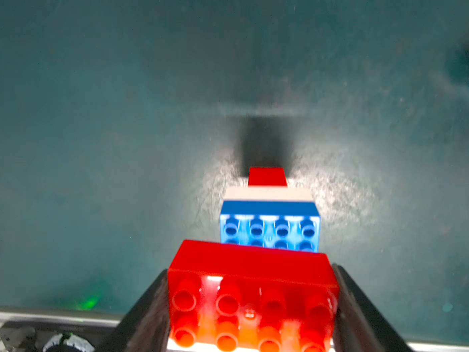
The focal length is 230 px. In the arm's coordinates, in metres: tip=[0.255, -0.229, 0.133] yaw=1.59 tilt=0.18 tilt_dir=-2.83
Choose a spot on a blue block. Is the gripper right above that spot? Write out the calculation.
Blue block: at (268, 220)
Going straight down, the gripper lands at: (248, 286)
Gap right in the image ≈ 0.009 m
Gap up in the image ≈ 0.004 m
Image right, in the arm's axes = (cos(yaw), sin(yaw)) = (cos(1.59), sin(1.59)) = (-0.019, 1.000)
Image up, in the arm's axes = (-sin(yaw), cos(yaw)) = (-1.000, -0.019)
Move = gap right × image right + gap up × image up = 0.009 × (-0.019, 1.000) + 0.004 × (-1.000, -0.019) = (-0.004, 0.009) m
Target = tip + move = (0.255, -0.229) + (-0.004, 0.009) = (0.251, -0.220) m
Distance to move = √((-0.004)² + 0.009²) = 0.010 m
Lined up (within 0.02 m)? 0.010 < 0.02, so yes
